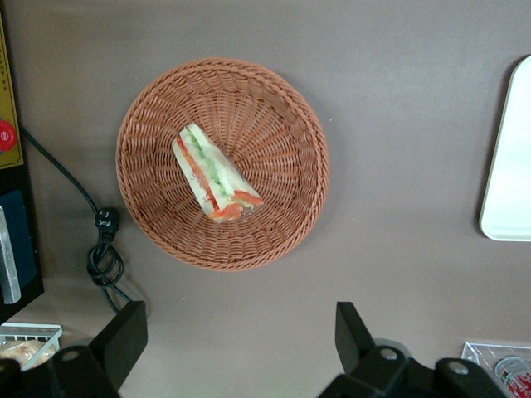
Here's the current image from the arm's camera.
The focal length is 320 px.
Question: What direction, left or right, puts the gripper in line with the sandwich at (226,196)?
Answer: left

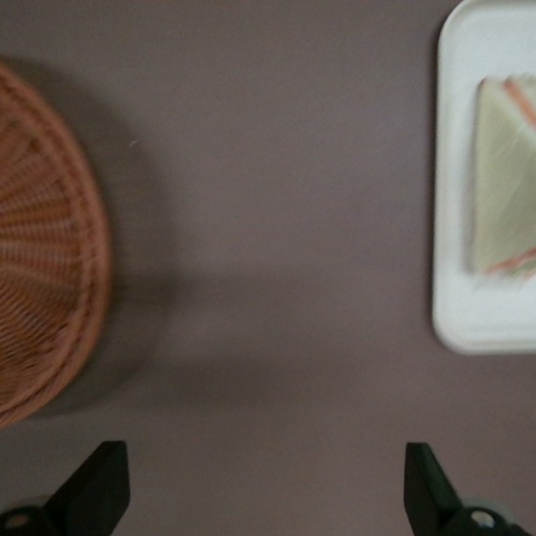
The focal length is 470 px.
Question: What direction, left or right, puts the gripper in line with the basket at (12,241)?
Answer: left

